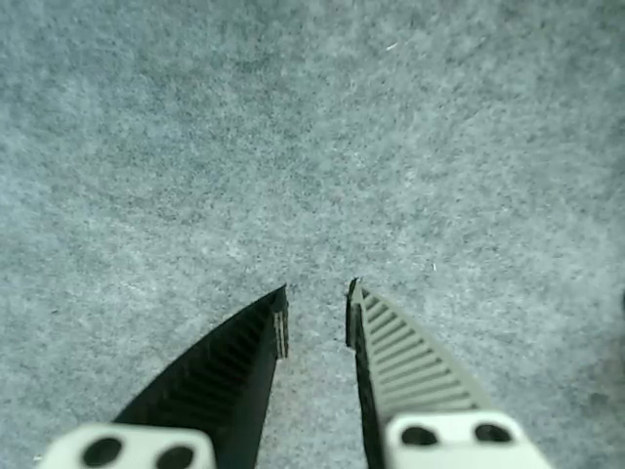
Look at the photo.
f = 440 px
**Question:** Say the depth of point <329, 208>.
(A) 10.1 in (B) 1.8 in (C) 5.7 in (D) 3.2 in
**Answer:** (C)

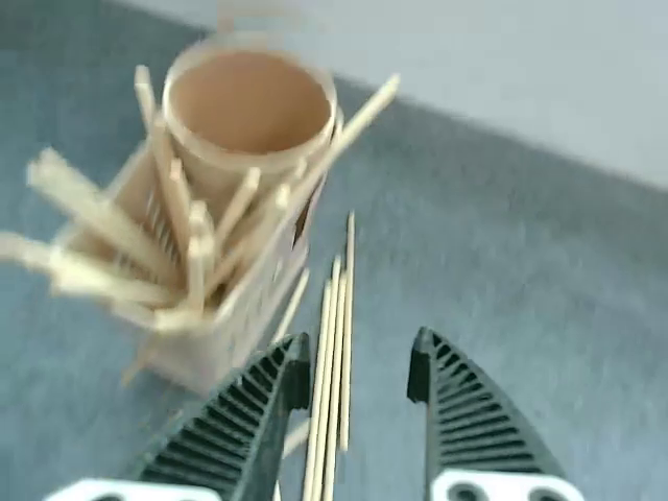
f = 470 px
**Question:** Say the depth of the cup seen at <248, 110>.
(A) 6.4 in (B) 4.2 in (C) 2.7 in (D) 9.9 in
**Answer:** (D)

